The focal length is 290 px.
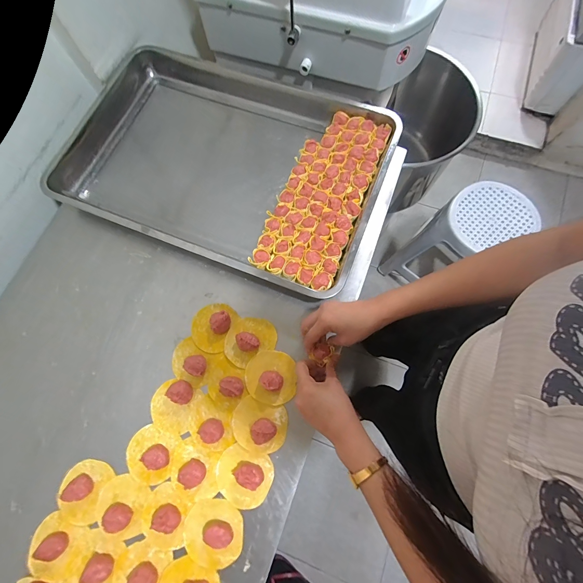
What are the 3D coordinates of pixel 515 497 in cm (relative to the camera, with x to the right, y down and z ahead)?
(12.4, 11.4, 16.1)

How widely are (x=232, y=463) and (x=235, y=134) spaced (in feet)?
2.011

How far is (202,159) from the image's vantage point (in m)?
0.608

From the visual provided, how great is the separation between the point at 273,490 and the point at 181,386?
0.206m

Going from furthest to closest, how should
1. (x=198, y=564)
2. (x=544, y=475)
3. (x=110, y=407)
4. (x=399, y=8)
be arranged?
(x=399, y=8) → (x=110, y=407) → (x=198, y=564) → (x=544, y=475)

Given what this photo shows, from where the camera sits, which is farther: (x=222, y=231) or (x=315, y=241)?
(x=222, y=231)

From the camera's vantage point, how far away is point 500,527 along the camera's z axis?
16.2cm

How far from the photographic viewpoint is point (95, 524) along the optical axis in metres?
0.417

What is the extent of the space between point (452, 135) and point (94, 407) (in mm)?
1318

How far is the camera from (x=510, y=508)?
6.33 inches

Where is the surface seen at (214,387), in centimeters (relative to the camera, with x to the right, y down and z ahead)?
(-12.4, 15.5, 46.5)

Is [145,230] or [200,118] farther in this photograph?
[200,118]

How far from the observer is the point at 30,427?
1.506 feet

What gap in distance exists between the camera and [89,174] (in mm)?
596

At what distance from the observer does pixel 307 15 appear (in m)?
0.594

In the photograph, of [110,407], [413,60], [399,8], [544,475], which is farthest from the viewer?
[413,60]

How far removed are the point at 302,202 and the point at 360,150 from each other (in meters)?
0.153

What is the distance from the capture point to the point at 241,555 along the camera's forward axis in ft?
1.325

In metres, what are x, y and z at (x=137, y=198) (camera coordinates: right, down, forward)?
(-0.307, -0.186, 0.579)

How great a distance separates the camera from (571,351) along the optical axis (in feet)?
0.528

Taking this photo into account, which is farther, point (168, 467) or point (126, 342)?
point (126, 342)

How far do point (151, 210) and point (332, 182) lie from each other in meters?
0.356

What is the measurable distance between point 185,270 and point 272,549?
451 mm
